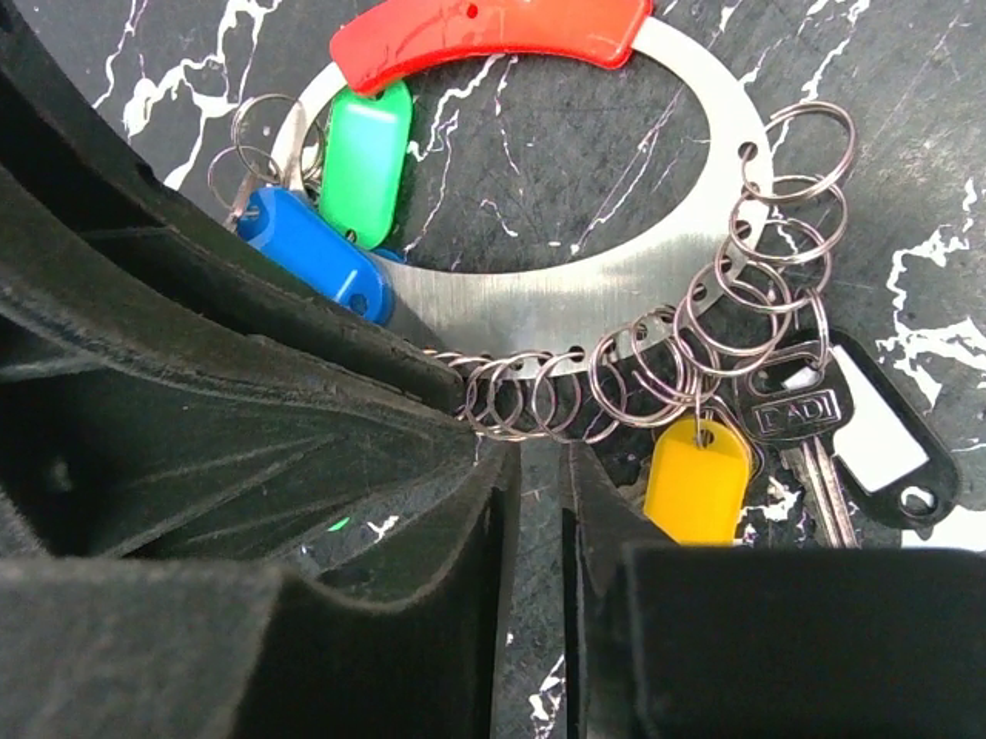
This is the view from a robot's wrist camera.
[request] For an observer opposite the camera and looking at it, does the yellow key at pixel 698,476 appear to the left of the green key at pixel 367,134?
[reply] Yes.
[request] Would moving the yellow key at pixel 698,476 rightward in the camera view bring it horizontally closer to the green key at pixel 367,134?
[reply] No.
